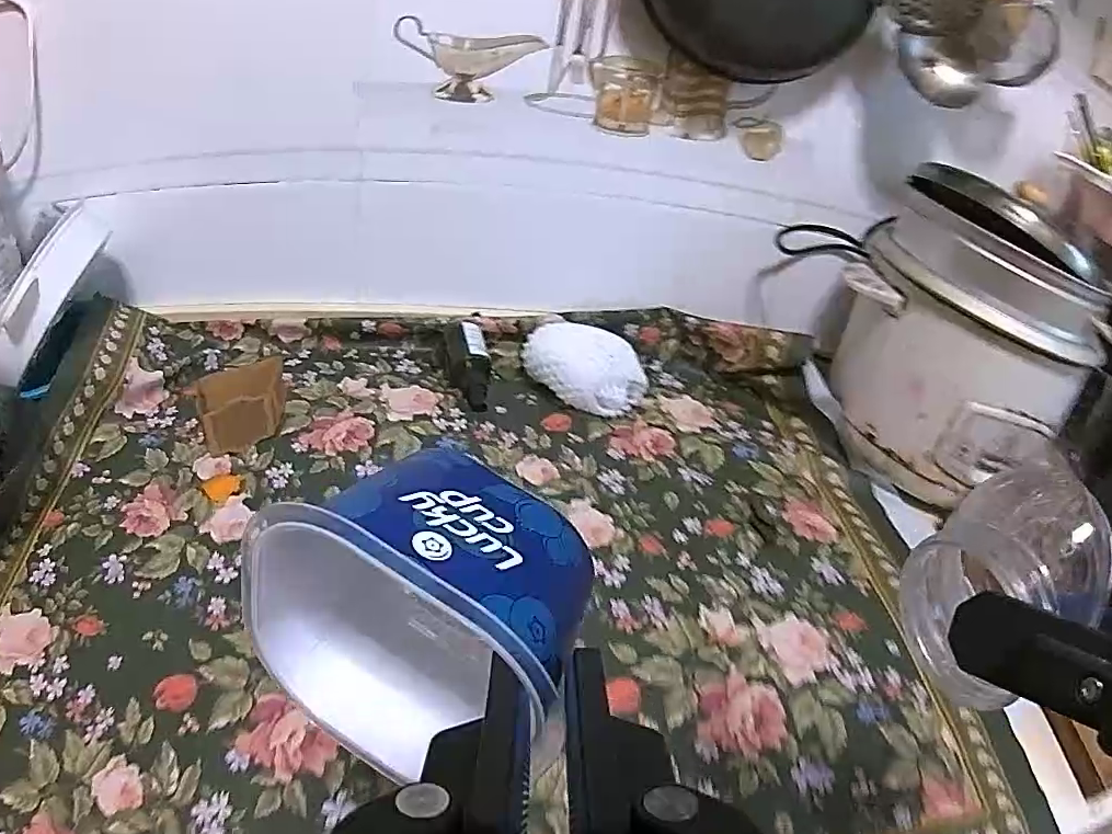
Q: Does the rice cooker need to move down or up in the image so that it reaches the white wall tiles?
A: Up.
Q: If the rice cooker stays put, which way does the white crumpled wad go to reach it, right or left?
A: Right.
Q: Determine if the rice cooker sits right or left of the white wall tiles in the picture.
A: Right.
